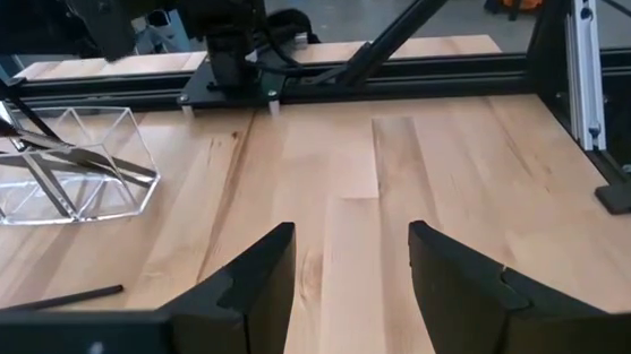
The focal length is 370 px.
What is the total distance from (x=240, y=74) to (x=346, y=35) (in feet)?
8.129

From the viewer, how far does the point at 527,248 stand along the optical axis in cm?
26.7

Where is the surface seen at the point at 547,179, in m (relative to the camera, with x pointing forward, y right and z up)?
(0.319, 0.205, -0.002)

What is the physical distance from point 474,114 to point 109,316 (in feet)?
1.390

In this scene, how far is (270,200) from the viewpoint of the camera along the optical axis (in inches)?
12.97

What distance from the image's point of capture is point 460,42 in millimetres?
542

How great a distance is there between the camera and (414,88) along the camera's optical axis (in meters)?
0.431

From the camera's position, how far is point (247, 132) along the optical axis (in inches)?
16.28

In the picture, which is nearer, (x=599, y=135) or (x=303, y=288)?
(x=303, y=288)

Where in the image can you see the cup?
[58, 172]

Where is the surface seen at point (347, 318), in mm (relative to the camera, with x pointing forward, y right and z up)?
(240, 21, -93)

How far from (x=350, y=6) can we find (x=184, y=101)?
3146 mm

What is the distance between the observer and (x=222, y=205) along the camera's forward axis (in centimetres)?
33.0

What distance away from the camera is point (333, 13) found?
3.115m

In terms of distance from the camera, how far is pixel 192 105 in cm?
43.9

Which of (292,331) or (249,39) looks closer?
(292,331)

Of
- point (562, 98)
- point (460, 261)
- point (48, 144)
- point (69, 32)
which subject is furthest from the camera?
point (562, 98)

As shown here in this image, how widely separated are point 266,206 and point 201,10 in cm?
21.0
